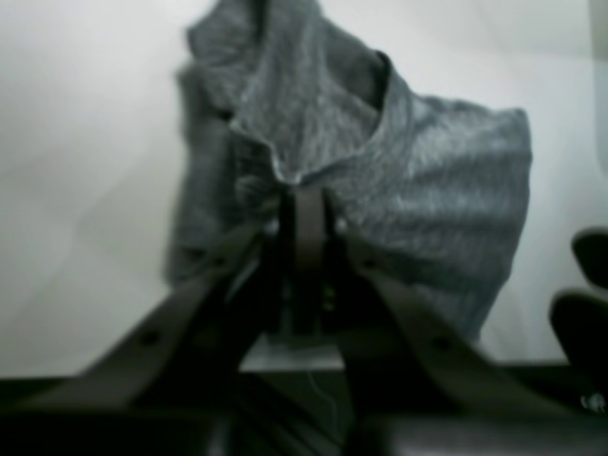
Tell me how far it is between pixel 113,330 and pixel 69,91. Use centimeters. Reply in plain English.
Just about 10.8 cm.
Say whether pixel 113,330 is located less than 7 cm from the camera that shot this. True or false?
false
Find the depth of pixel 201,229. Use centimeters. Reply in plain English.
Looks like 16.4 cm.
